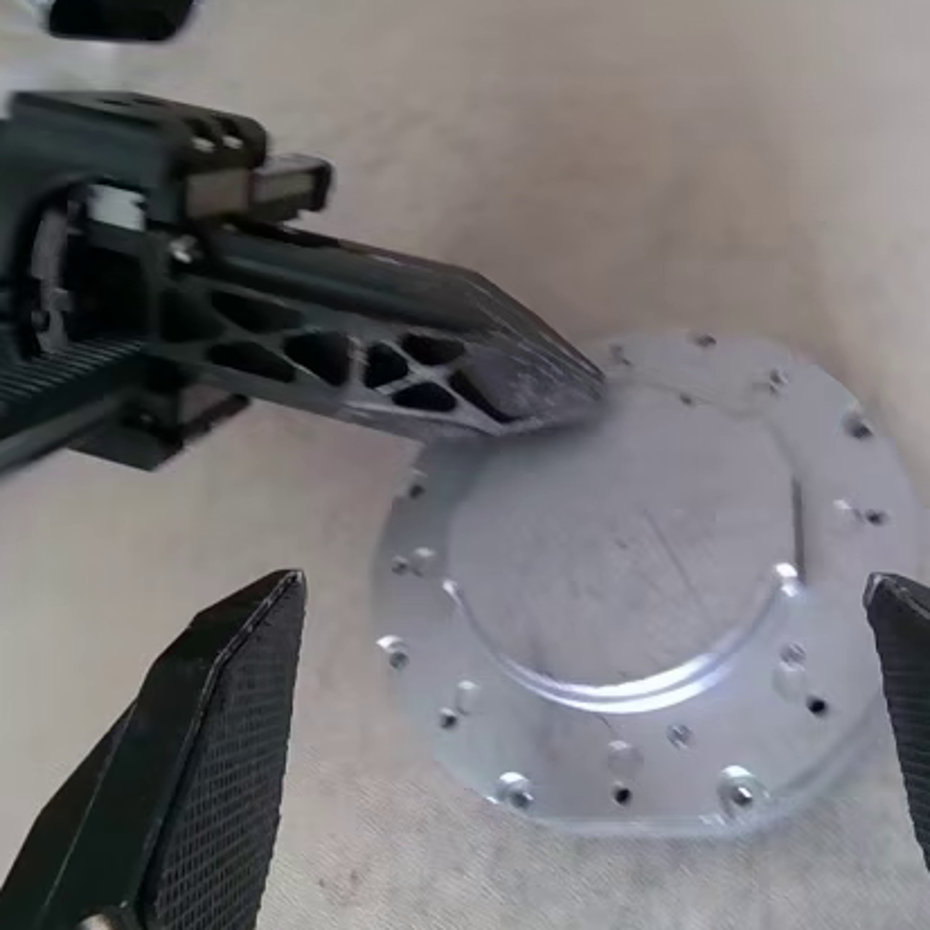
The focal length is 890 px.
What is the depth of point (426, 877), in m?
0.172
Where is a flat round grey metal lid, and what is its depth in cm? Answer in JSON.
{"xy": [649, 586], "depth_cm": 14.6}
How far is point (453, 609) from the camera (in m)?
0.160
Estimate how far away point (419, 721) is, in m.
0.160
